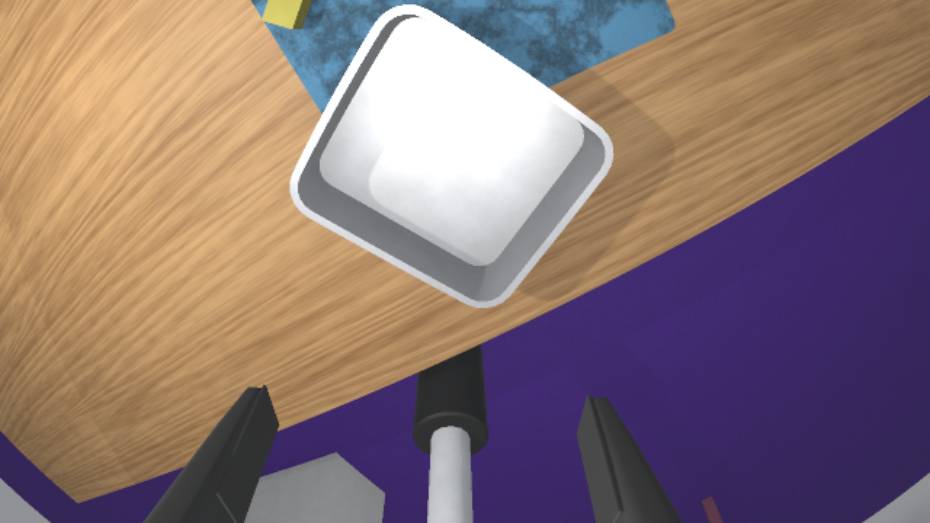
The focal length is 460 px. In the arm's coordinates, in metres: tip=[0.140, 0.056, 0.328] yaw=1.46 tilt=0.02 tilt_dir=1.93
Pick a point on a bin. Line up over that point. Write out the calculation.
Bin: at (448, 159)
Where the gripper would land: (444, 154)
Gap right in the picture ≈ 0.003 m
Gap up in the picture ≈ -0.004 m
Picture right, in the arm's axes = (cos(yaw), sin(yaw)) = (cos(1.46), sin(1.46)) = (0.111, 0.994)
Picture up, in the arm's axes = (-sin(yaw), cos(yaw)) = (-0.994, 0.111)
Move = gap right * picture right + gap up * picture up = 0.003 * (0.111, 0.994) + (-0.004) * (-0.994, 0.111) = (0.004, 0.003) m
Target = tip + move = (0.140, 0.056) + (0.004, 0.003) = (0.144, 0.059) m
Distance to move = sqrt(0.004^2 + 0.003^2) = 0.005 m
Lined up to begin with (within 0.02 m)? 0.005 < 0.02, so yes
